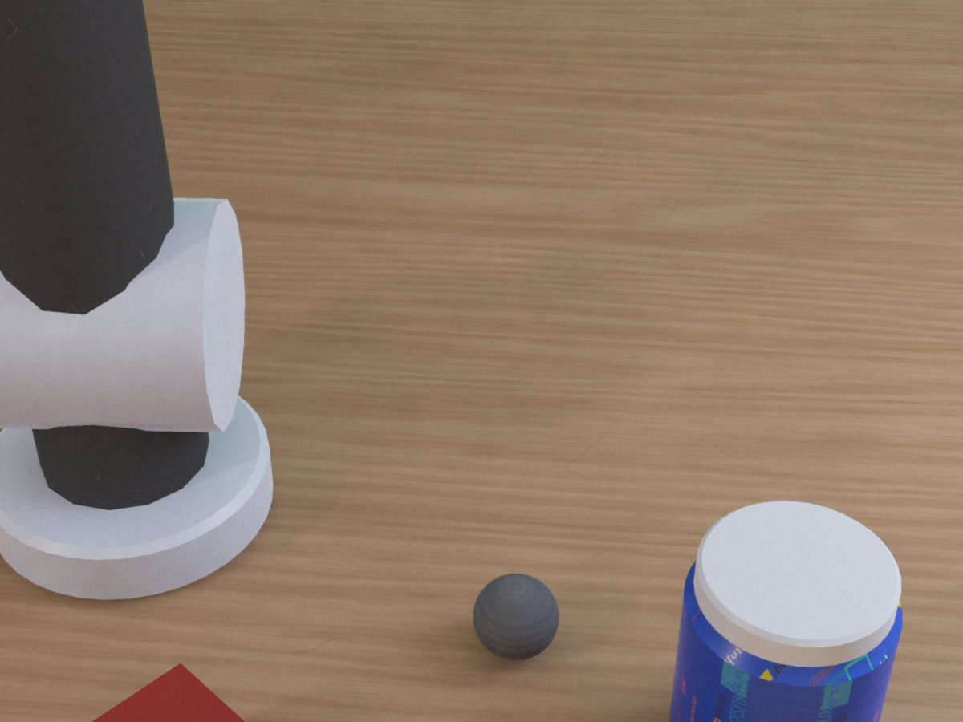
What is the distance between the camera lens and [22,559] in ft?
2.507

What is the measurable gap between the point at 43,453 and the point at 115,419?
6.4 cm

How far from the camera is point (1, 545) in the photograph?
77.6cm

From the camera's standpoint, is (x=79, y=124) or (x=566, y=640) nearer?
(x=79, y=124)

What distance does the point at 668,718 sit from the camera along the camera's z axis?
711mm

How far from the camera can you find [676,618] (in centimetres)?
75.8

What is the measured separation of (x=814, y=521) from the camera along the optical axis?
2.099 ft

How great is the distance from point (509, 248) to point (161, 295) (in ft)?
1.167

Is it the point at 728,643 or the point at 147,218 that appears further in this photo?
the point at 147,218

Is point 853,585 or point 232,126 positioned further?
point 232,126

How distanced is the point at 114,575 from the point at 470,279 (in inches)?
12.65

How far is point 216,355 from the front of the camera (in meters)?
0.723

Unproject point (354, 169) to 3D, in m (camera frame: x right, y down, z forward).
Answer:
(-0.087, -0.131, 1.082)

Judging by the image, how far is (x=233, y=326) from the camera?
765mm

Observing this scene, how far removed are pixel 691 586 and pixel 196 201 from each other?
28.8 centimetres

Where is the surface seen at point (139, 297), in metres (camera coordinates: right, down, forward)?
(-0.149, -0.028, 0.691)

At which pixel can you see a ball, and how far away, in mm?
(515, 616), 712 mm

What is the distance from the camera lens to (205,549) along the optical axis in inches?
30.10
